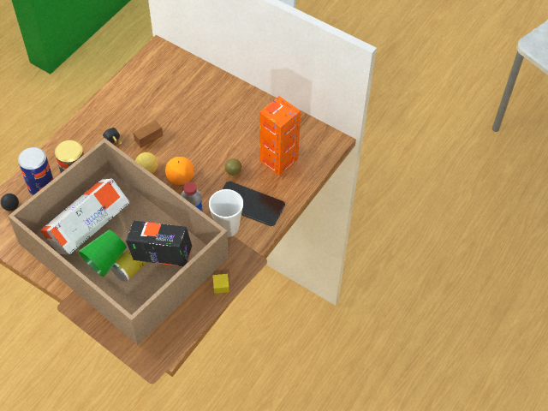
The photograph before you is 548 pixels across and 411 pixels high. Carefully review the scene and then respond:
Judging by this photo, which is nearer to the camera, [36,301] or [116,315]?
[116,315]

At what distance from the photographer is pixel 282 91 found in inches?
96.59

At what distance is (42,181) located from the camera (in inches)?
88.64

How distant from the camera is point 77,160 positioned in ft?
7.274

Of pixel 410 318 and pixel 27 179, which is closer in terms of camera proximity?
pixel 27 179

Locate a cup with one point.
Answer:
(103, 253)

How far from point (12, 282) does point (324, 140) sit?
1.355m

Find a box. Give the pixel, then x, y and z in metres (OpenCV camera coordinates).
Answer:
(159,243), at (-0.252, 0.084, 2.065)

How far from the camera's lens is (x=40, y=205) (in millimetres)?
2188

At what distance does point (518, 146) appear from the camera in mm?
3551

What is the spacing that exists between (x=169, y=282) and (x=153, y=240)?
0.341ft

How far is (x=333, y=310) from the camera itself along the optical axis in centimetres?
315.1

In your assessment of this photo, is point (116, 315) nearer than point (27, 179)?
Yes

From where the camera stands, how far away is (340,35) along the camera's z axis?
2.173m

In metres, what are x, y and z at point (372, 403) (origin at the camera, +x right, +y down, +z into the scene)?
(0.311, 0.628, 2.968)

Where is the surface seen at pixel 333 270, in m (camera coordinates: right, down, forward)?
(0.190, 0.206, 2.991)

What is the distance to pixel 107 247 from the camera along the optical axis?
2098 millimetres

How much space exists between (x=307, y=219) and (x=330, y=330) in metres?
0.458

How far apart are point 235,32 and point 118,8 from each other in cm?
165.7
